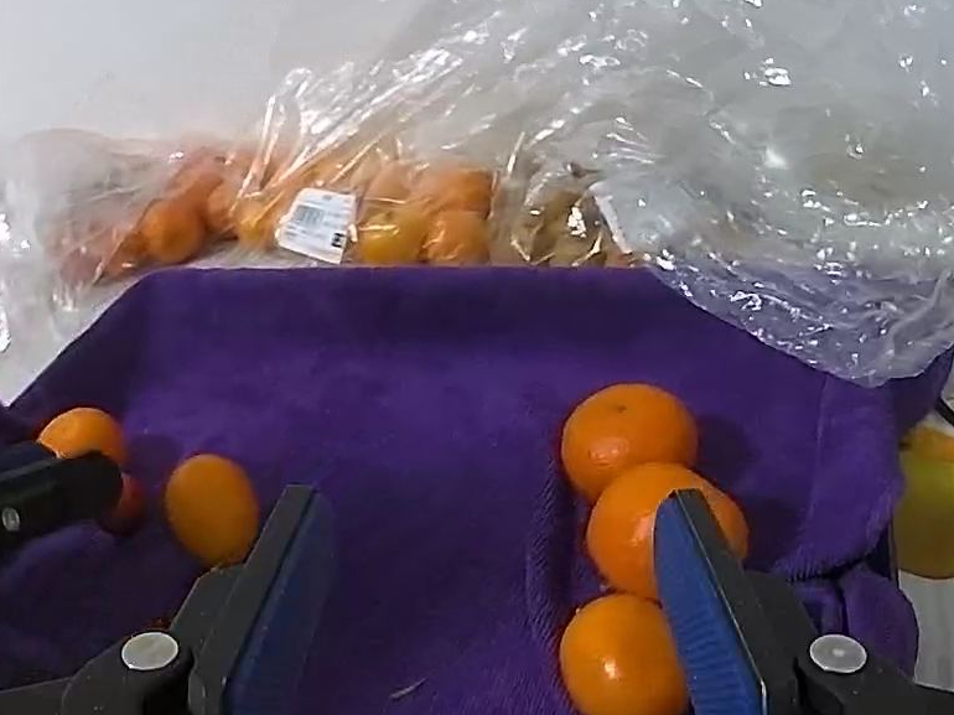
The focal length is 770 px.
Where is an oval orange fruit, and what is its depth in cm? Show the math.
Position in the image: (626, 426)
Edge pixels: (562, 456), (689, 412)
Size in the image = √((689 - 562)² + (456 - 412)²) = 134 px
Real size ≈ 4.1 cm
Depth = focal length · real size / size in the image = 770 · 4.1 / 134 = 23.6 cm
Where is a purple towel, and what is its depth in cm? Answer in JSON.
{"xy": [419, 398], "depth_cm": 29.7}
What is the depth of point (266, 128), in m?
0.450
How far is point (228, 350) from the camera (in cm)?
34.2
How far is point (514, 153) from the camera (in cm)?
38.7
